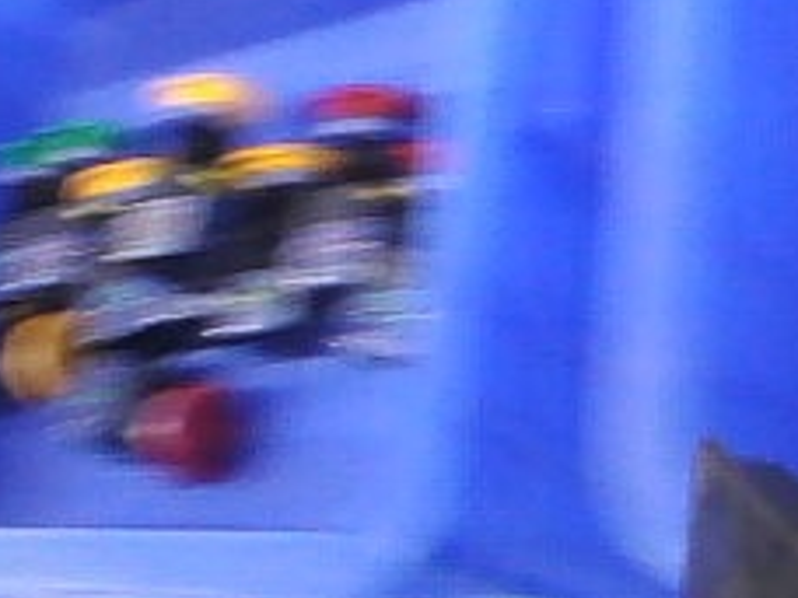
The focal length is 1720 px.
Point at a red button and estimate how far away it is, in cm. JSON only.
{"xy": [187, 428], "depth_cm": 61.0}
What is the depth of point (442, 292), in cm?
35.9
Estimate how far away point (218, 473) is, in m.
0.619
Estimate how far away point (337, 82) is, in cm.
67.5
